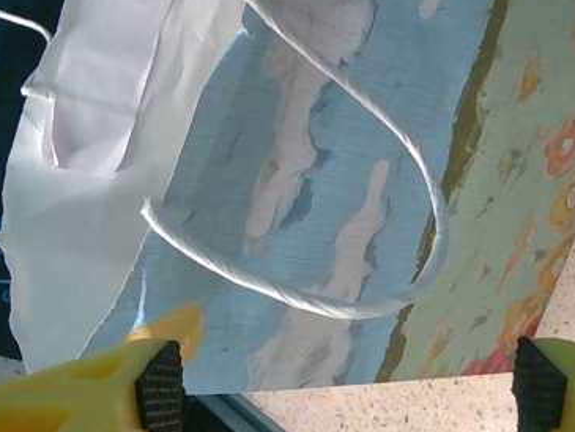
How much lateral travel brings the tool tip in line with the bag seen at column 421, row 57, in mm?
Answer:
right by 29
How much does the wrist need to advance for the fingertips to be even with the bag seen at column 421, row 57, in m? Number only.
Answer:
0.15
